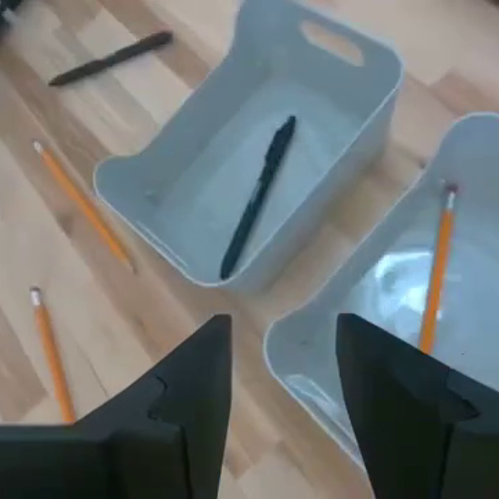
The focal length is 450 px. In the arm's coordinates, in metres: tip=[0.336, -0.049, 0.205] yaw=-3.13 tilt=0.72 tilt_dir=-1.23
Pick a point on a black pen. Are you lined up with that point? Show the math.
Black pen: pixel (284, 133)
Where the gripper would land, going straight down: (342, 375)
Offset right in the picture ≈ -0.034 m
Offset up in the picture ≈ 0.190 m
Picture right, in the arm's axes = (cos(yaw), sin(yaw)) = (cos(-3.13), sin(-3.13)) = (-1.000, -0.012)
Picture up, in the arm's axes = (-sin(yaw), cos(yaw)) = (0.012, -1.000)
Move = offset right · picture right + offset up · picture up = -0.034 · (-1.000, -0.012) + 0.190 · (0.012, -1.000) = (0.036, -0.190) m
New position = tip + move = (0.336, -0.049) + (0.036, -0.190) = (0.372, -0.239) m
Length of the move = √(0.036² + (-0.190)²) = 0.193 m
Lined up (within 0.02 m)? 0.193 ≥ 0.02, so no
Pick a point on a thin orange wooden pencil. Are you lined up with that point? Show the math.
Thin orange wooden pencil: pixel (43, 325)
Where the gripper would land, going straight down: (342, 375)
Offset right in the picture ≈ -0.247 m
Offset up in the picture ≈ 0.044 m
Picture right, in the arm's axes = (cos(yaw), sin(yaw)) = (cos(-3.13), sin(-3.13)) = (-1.000, -0.012)
Picture up, in the arm's axes = (-sin(yaw), cos(yaw)) = (0.012, -1.000)
Move = offset right · picture right + offset up · picture up = -0.247 · (-1.000, -0.012) + 0.044 · (0.012, -1.000) = (0.248, -0.041) m
New position = tip + move = (0.336, -0.049) + (0.248, -0.041) = (0.584, -0.090) m
Length of the move = √(0.248² + (-0.041)²) = 0.251 m
Lined up (within 0.02 m)? 0.251 ≥ 0.02, so no
